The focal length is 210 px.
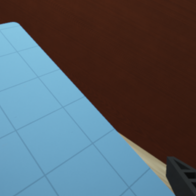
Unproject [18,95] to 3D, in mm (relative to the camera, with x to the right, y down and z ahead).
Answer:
(-95, -3, 259)

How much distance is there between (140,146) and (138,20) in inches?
19.53

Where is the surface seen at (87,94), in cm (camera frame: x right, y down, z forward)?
(-4.0, -1.3, 83.7)

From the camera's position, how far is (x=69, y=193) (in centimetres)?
19.9

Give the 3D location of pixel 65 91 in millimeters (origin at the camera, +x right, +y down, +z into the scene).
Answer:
(-42, -8, 276)

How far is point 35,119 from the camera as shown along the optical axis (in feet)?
0.79

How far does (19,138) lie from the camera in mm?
225

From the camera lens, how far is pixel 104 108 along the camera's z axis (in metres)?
0.83

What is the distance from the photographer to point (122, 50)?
2.028ft

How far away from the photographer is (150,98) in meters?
0.66

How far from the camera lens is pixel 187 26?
476mm

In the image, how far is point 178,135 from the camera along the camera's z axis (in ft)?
2.26

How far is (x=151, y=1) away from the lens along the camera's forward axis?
0.49 m

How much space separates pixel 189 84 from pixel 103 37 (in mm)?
279
